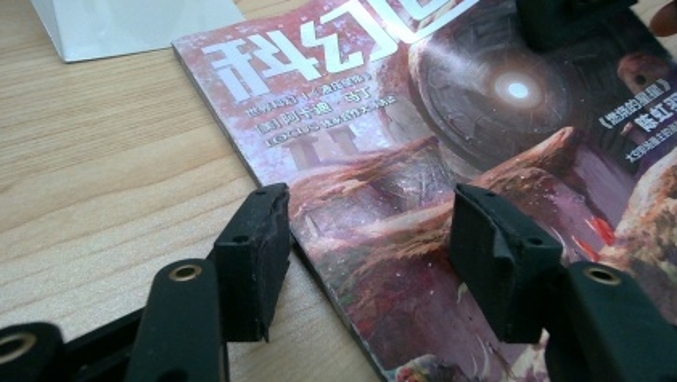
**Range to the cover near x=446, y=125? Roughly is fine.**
around 14 cm

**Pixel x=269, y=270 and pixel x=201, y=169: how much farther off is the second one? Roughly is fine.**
around 5 cm

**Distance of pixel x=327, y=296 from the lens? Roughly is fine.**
around 10 cm

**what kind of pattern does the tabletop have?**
Light wood grain

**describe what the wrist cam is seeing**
A glossy printed publication with Chinese text and sci-fi style artwork lies on a light wooden surface, with black gripper fingers in front of it. A white object sits at the top left, and a dark object and a bit of a fingertip show near the top right.

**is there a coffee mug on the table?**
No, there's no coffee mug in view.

